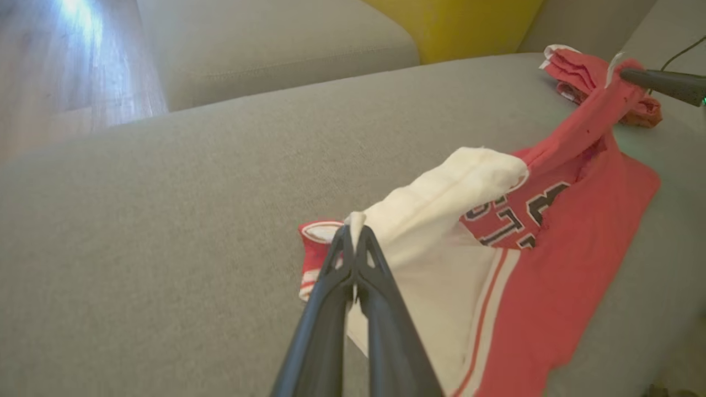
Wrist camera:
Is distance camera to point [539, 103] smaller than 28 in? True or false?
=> true
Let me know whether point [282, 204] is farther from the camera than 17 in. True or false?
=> false
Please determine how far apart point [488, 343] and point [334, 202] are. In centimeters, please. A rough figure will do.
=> ~16 cm
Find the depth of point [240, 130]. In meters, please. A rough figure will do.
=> ~0.31 m
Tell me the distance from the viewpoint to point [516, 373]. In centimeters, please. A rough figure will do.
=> ~18 cm
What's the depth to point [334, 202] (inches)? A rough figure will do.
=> ~10 in
